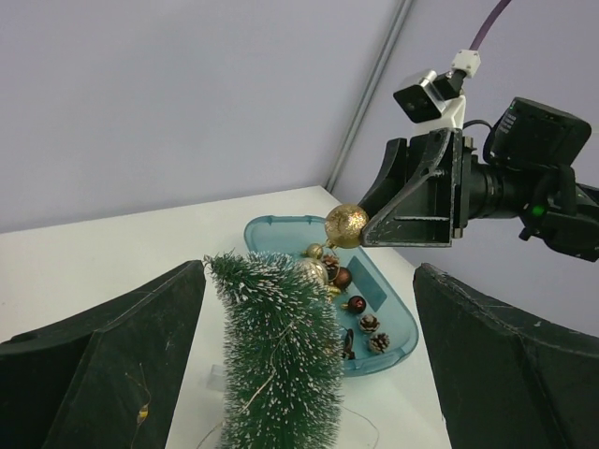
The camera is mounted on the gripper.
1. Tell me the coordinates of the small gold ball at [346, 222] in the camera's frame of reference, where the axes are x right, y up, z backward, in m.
[0.034, 0.002, -0.296]
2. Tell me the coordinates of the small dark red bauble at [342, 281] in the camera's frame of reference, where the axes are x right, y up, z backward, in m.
[0.078, -0.115, -0.755]
